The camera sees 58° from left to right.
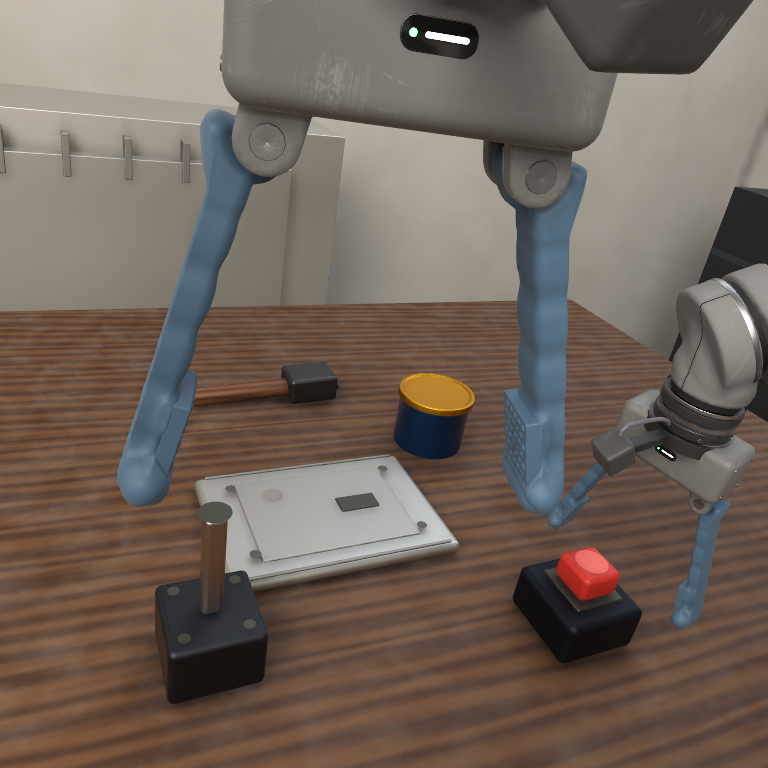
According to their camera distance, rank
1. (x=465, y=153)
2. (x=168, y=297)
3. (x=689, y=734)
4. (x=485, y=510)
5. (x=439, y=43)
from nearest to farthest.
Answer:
(x=439, y=43)
(x=689, y=734)
(x=485, y=510)
(x=168, y=297)
(x=465, y=153)

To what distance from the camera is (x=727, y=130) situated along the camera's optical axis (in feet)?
8.644

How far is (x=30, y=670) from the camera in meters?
0.561

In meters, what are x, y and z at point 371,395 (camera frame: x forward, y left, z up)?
(1.059, 0.019, -0.018)

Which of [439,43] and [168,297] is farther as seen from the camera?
[168,297]

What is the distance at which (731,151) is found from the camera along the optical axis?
2.696m

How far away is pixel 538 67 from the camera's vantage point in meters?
0.169

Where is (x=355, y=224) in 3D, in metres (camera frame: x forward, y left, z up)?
(2.193, 0.091, 0.510)

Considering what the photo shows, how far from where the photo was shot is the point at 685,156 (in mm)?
2613

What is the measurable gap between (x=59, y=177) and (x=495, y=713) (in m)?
1.214

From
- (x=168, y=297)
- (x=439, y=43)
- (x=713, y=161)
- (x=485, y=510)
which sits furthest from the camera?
(x=713, y=161)

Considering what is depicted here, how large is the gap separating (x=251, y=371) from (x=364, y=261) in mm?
1271

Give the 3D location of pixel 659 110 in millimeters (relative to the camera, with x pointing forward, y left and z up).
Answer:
(2460, -988, 981)

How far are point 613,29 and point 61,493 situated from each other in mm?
783

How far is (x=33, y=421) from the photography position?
86.5 centimetres

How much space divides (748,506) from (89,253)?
1.263 meters

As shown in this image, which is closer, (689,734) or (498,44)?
(498,44)

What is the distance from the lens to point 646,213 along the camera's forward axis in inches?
105.21

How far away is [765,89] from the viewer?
8.572 ft

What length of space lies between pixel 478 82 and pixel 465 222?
2256mm

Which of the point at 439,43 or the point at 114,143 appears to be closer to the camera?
the point at 439,43

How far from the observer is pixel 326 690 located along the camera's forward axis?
23.07 inches

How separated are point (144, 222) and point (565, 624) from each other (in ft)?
3.792
